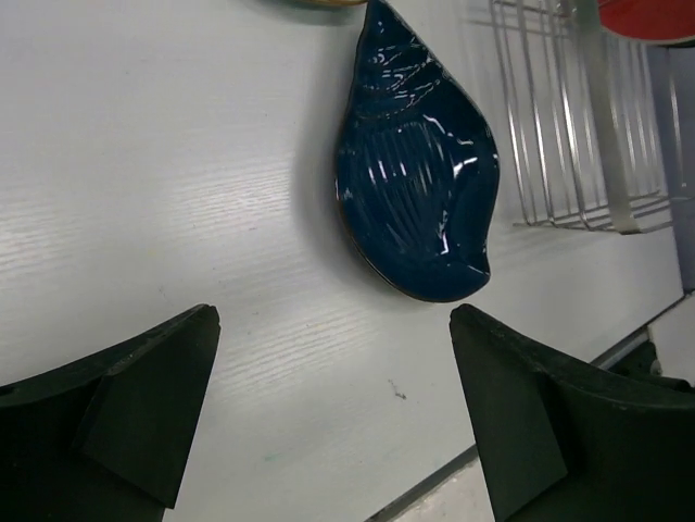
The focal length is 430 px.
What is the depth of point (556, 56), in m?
0.449
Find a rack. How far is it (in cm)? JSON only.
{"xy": [576, 81], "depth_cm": 46.9}
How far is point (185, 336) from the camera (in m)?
0.123
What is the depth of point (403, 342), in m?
0.315
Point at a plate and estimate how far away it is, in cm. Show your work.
Pixel: (416, 154)
Opposite edges: (405, 293), (428, 50)
Size in the image = sqrt((428 - 405)^2 + (293 - 50)^2) = 244 px
Actual size ≈ 17.6 cm
Distance = focal length * actual size / size in the image = 430 * 17.6 / 244 = 31.0 cm
